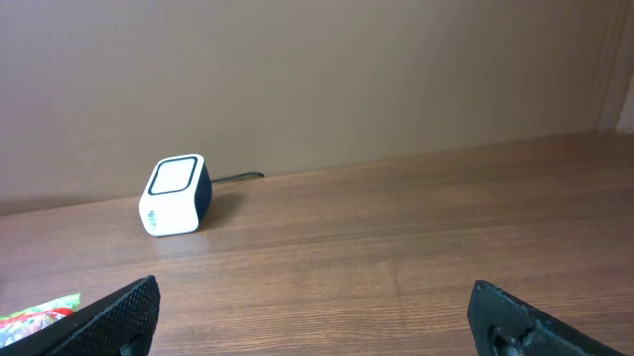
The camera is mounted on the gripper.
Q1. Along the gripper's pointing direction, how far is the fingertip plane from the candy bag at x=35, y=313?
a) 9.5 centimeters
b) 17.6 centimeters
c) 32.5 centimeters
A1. b) 17.6 centimeters

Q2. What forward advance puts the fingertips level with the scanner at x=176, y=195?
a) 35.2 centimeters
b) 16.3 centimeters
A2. a) 35.2 centimeters

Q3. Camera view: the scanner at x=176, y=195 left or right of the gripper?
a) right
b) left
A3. b) left

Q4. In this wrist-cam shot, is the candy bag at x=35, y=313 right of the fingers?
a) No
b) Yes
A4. a) No

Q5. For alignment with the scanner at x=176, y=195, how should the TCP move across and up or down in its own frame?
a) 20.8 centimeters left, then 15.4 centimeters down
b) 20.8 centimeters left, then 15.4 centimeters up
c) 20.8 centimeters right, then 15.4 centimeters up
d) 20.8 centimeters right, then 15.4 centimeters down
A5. a) 20.8 centimeters left, then 15.4 centimeters down

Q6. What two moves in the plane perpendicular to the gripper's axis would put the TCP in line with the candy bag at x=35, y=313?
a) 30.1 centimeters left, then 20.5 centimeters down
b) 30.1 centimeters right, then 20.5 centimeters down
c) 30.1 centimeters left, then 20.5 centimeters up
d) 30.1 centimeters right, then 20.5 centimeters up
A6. a) 30.1 centimeters left, then 20.5 centimeters down

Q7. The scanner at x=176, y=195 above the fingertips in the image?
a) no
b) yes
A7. b) yes

